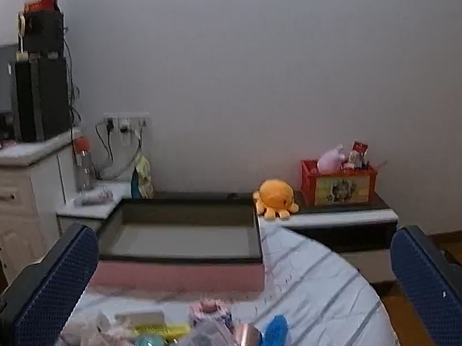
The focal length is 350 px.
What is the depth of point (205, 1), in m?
1.550
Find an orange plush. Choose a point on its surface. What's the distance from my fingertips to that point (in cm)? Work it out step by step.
Where the fingertips would meet: pixel (244, 225), depth ~ 12.9 cm
Orange plush: pixel (275, 194), depth ~ 140.0 cm
Ahead = object depth - fingertip depth = 140.0 - 12.9 = 127.1 cm
Right of the fingertips ~ 13.7 cm
Down from the fingertips ~ 23.0 cm
Straight-line distance = sqrt(ahead**2 + right**2 + down**2) = sqrt(127.1**2 + 13.7**2 + 23.0**2) = 129.9 cm
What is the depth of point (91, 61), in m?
1.591
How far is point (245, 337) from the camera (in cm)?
33.6
